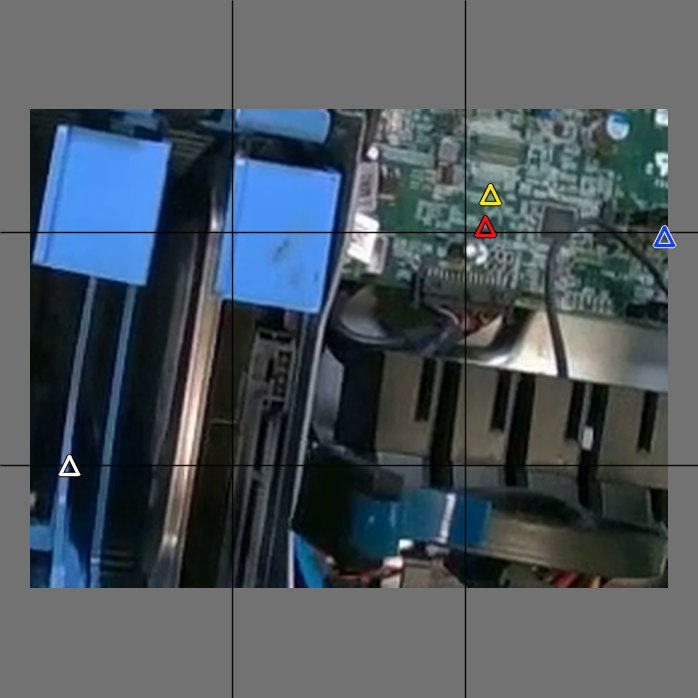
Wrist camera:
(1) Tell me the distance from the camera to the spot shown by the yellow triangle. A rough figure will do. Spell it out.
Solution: Three hundred thirty-five millimetres.
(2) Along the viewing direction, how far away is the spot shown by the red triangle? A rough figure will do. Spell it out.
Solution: Three hundred thirty-six millimetres.
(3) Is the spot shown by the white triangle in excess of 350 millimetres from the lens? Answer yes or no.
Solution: No.
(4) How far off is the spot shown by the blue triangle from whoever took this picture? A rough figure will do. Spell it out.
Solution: Three hundred fifty-three millimetres.
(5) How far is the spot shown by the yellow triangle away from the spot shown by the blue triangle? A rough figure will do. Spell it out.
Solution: Sixty-four millimetres.
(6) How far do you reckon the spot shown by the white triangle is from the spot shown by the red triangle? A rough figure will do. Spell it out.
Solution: One hundred eighty-five millimetres.
